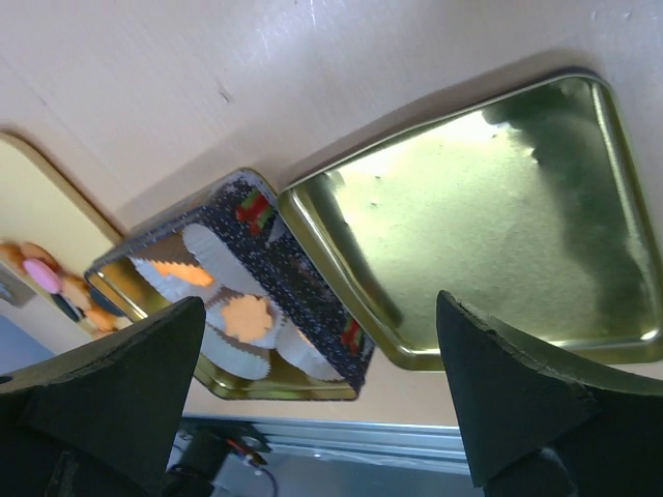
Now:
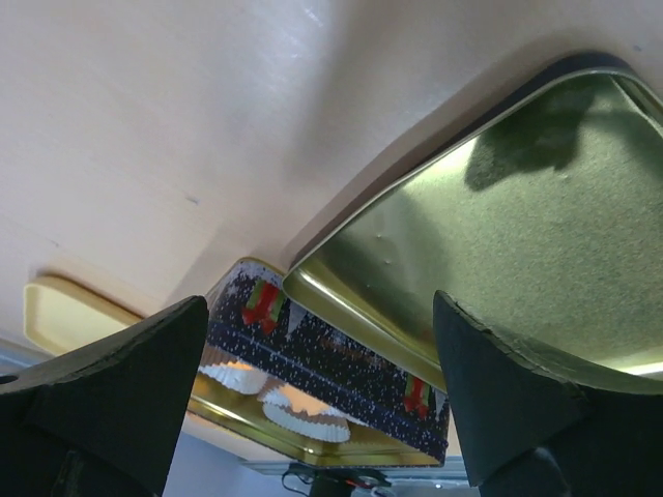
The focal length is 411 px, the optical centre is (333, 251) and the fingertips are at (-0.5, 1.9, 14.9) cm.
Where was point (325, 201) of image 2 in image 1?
[347, 131]
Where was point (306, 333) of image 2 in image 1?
[281, 248]
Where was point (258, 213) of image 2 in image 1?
[282, 126]
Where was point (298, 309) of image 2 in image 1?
[281, 225]
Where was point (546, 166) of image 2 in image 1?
[526, 146]
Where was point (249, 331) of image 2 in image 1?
[238, 226]
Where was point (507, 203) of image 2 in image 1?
[486, 172]
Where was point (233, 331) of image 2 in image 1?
[226, 221]
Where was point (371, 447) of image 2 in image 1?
[283, 386]
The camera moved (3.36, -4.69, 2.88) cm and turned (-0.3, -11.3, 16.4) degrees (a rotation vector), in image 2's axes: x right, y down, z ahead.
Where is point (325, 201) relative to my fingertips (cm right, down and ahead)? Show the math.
In image 1: (347, 131)
Lens distortion: small
Without the rotation = (347, 131) rotated by (0.3, 11.3, -16.4) degrees = (393, 116)
Parallax in y = 116 - 201 = -85 px
Pixels from centre = 116 - 251 = -135 px
Depth = (focal length * move down - pixels from centre * move ahead) / parallax = (411 * (-4.69) - (-135) * 2.88) / (-85) = (-1927.59 - (-388.8)) / (-85) = -1538.79 / (-85) = 18.1 cm
Right of the camera = (x - centre x) * depth / focal length = (325 - 333) * 18.1 / 411 = -0.4 cm
Down from the camera = (y - centre y) * depth / focal length = (201 - 251) * 18.1 / 411 = -2.2 cm
From the fingertips = (right, down, depth) - fingertips = (-0.4, -2.2, 18.1) - (-0.5, 1.9, 14.9) = (0.1, -4.1, 3.2) cm
Between the fingers? no
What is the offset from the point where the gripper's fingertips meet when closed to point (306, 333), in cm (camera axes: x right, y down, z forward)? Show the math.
In image 1: (281, 248)
Lens distortion: small
Without the rotation = (281, 248) rotated by (0.3, 11.3, -16.4) degrees = (362, 249)
Parallax in y = 249 - 333 = -84 px
Pixels from centre = 249 - 251 = -2 px
Depth = (focal length * move down - pixels from centre * move ahead) / parallax = (411 * (-4.69) - (-2) * 2.88) / (-84) = (-1927.59 - (-5.76)) / (-84) = -1921.83 / (-84) = 22.9 cm
Right of the camera = (x - centre x) * depth / focal length = (306 - 333) * 22.9 / 411 = -1.5 cm
Down from the camera = (y - centre y) * depth / focal length = (333 - 251) * 22.9 / 411 = 4.6 cm
From the fingertips = (right, down, depth) - fingertips = (-1.5, 4.6, 22.9) - (-0.5, 1.9, 14.9) = (-1.0, 2.7, 8.0) cm
Between the fingers? no
